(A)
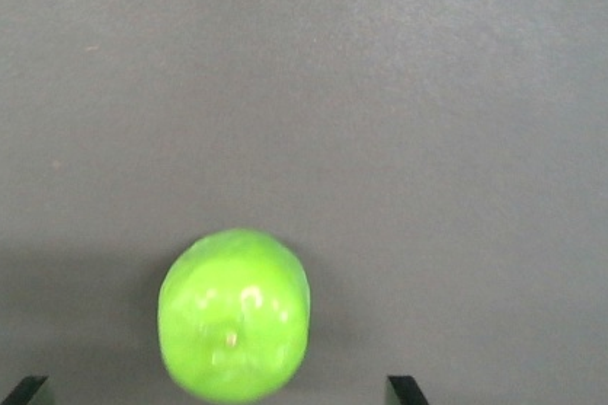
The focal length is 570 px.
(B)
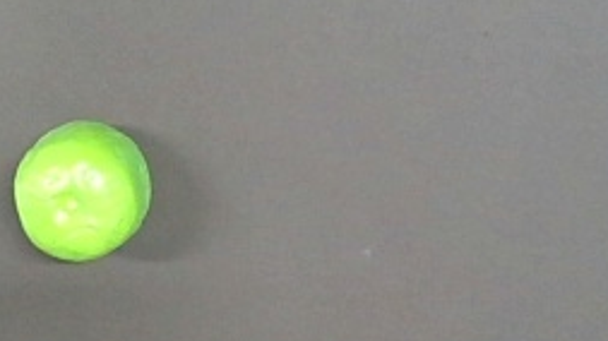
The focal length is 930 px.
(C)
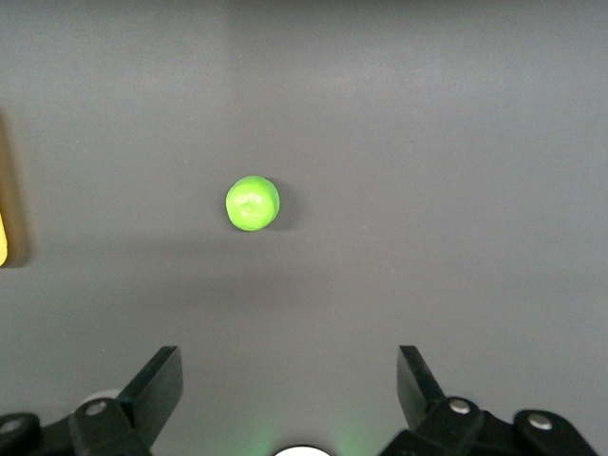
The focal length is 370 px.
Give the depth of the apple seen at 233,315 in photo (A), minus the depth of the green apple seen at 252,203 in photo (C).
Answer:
-26.7 centimeters
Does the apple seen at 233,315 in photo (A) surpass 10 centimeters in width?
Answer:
no
